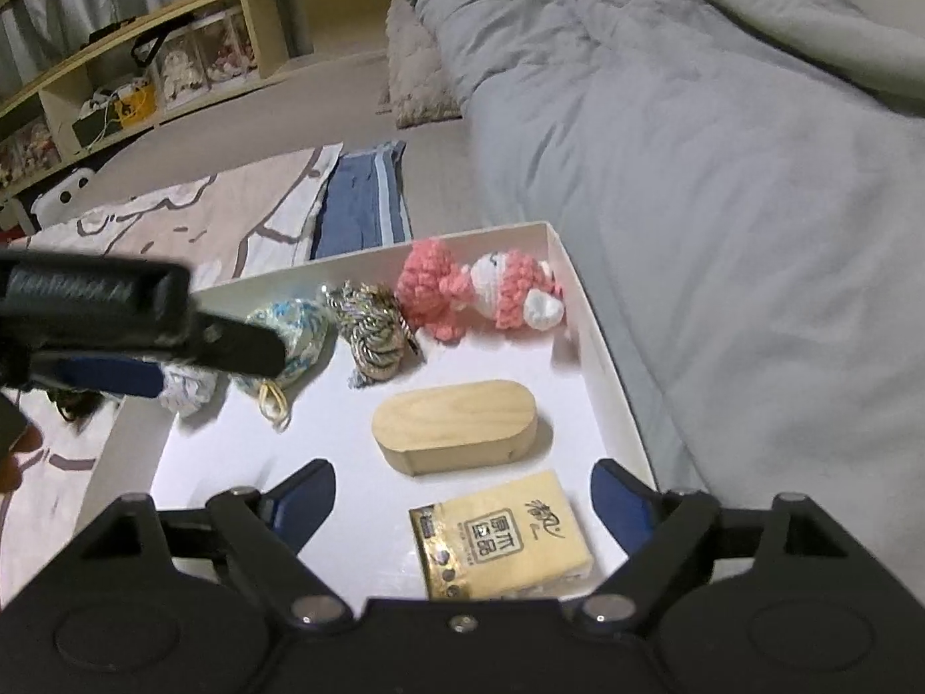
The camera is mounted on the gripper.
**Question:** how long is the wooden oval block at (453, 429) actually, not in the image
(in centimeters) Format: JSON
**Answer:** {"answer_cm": 9.0}

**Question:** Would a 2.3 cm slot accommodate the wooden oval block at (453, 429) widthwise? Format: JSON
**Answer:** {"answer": false}

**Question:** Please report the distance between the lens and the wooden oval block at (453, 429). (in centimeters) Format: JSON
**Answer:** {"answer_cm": 26.4}

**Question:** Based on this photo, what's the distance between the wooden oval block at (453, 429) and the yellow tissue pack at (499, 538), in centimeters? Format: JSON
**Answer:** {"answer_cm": 7.1}

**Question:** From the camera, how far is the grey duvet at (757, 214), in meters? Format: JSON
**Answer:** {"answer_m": 0.204}

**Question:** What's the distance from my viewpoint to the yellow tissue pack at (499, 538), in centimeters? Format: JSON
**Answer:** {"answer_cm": 21.0}

